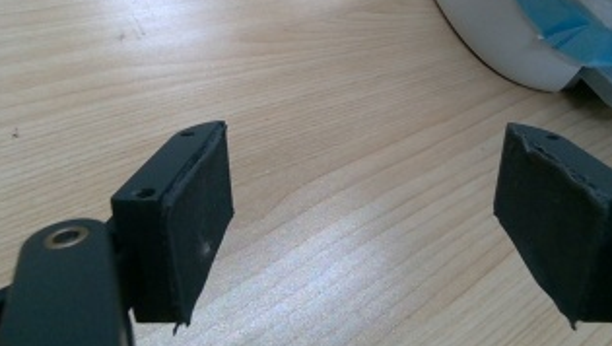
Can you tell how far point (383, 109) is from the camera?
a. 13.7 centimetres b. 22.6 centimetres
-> b. 22.6 centimetres
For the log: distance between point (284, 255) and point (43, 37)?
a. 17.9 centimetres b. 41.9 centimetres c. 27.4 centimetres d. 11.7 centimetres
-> a. 17.9 centimetres
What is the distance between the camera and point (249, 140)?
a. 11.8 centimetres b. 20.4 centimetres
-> b. 20.4 centimetres
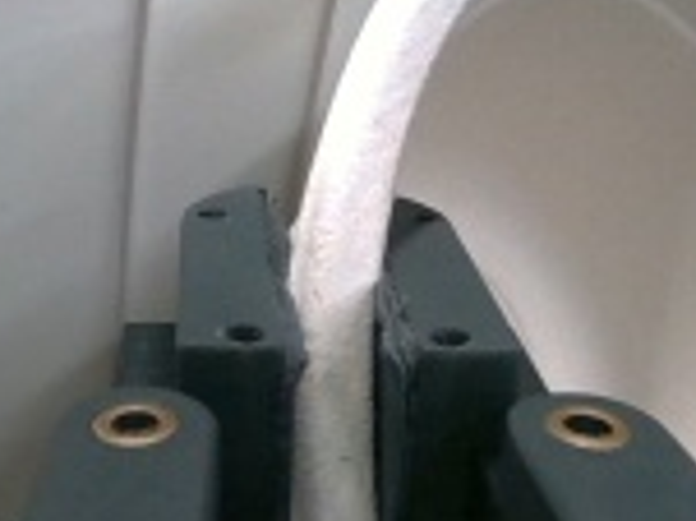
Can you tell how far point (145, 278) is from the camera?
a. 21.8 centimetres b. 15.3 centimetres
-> b. 15.3 centimetres
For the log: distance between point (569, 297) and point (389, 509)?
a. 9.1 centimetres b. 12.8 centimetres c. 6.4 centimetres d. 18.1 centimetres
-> b. 12.8 centimetres
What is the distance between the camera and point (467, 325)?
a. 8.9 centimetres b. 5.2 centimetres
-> a. 8.9 centimetres
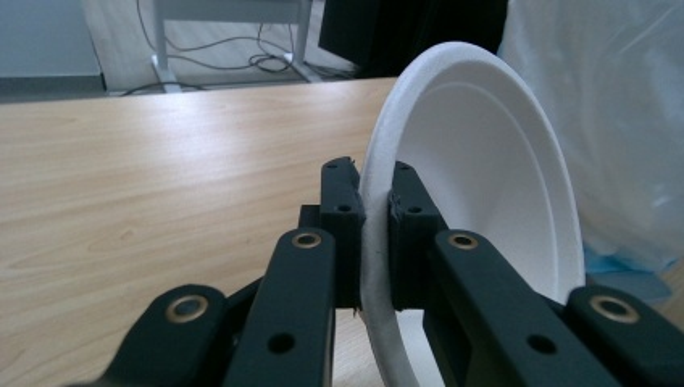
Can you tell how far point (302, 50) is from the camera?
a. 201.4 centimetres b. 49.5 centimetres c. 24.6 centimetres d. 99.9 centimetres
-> a. 201.4 centimetres
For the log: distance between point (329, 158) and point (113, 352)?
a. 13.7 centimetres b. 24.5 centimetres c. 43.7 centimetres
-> b. 24.5 centimetres
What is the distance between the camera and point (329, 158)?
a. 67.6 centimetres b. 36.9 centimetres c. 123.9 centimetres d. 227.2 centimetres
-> b. 36.9 centimetres
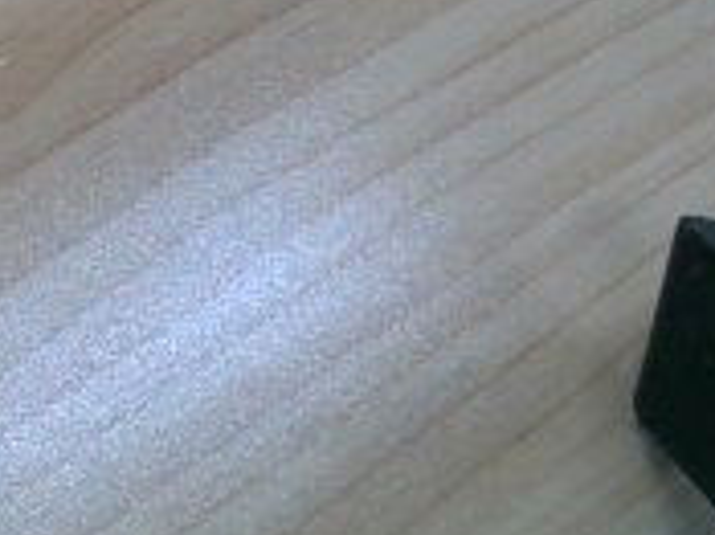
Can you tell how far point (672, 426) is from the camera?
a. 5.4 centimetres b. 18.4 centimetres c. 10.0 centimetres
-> c. 10.0 centimetres
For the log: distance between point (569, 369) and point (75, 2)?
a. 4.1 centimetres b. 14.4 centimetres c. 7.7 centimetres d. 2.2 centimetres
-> c. 7.7 centimetres
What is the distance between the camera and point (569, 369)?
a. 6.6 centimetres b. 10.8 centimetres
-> b. 10.8 centimetres
